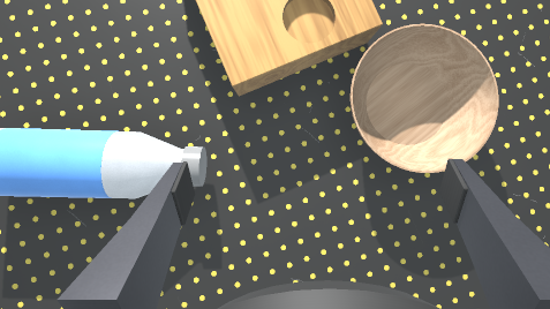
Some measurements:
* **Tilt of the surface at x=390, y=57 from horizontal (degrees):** 53
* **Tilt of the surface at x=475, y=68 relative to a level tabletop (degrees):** 71
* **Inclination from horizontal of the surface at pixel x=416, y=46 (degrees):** 58
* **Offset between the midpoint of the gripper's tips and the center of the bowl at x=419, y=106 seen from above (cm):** 11
